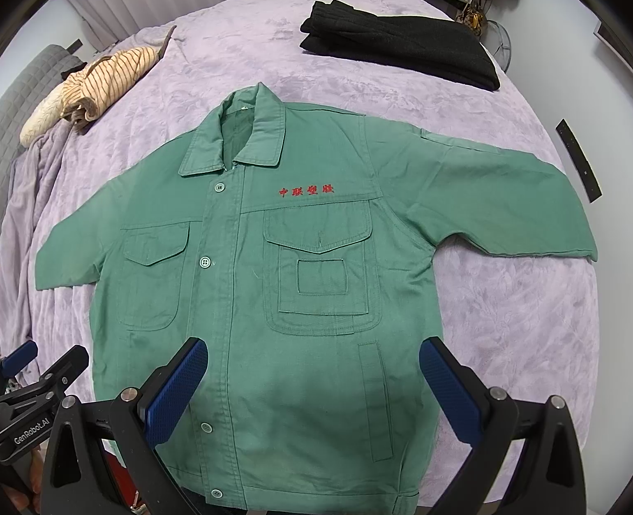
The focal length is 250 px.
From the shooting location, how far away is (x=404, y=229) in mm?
289

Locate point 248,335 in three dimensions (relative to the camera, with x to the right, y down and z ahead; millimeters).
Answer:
(-76, 87, 268)

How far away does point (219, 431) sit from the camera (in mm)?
231

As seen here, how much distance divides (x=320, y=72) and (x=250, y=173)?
0.253m

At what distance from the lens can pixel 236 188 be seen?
33.8 cm

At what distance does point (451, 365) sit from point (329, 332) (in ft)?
0.622

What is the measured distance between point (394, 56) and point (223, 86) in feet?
1.162

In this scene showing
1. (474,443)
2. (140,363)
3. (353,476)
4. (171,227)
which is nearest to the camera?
(474,443)

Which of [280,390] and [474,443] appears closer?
[474,443]

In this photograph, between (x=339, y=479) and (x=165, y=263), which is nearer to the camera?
(x=339, y=479)

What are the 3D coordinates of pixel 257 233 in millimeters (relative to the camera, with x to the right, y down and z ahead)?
(-74, -30, 313)

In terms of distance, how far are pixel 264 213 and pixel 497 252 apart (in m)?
0.308

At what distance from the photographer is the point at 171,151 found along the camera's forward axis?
36.8 cm

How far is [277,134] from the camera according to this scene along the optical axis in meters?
0.349

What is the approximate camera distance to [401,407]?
8.99 inches

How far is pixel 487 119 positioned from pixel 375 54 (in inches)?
10.06

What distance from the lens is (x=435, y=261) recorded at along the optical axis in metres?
0.281

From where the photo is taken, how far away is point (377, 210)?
30.2 cm

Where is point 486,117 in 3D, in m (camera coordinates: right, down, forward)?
(0.295, -0.247, 0.317)

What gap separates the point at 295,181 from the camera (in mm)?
328

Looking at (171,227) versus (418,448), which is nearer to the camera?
(418,448)

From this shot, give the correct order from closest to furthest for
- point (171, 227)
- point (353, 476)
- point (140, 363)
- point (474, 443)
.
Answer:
1. point (474, 443)
2. point (353, 476)
3. point (140, 363)
4. point (171, 227)

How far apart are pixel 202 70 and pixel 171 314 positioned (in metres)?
0.576
